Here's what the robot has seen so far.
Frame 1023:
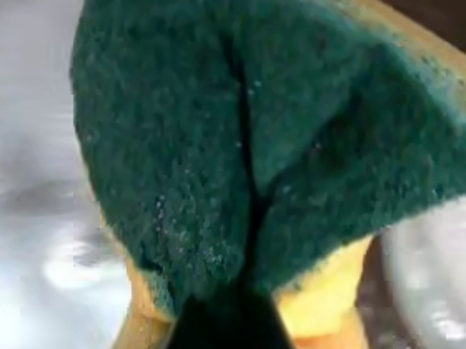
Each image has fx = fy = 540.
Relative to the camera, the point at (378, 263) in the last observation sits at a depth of 270mm.
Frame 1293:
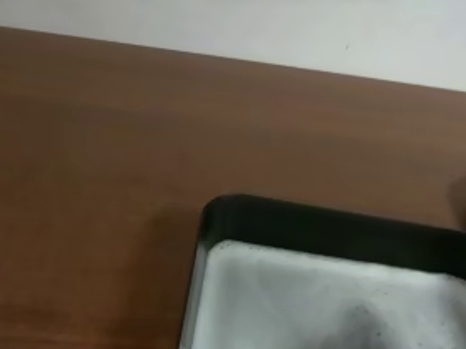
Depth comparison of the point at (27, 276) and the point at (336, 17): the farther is the point at (336, 17).
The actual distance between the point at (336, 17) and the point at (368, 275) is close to 337mm.
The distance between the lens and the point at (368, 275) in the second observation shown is 345mm.
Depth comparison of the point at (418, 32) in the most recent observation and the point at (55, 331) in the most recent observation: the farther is the point at (418, 32) in the most recent observation.
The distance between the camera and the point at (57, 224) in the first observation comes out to 271mm.
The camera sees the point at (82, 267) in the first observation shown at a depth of 273mm.
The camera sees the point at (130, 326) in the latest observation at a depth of 296mm.
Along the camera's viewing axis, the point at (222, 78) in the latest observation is 562mm out.
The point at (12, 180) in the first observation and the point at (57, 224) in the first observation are 31mm apart.
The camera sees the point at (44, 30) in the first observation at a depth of 257mm.
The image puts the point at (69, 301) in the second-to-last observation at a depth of 276mm.
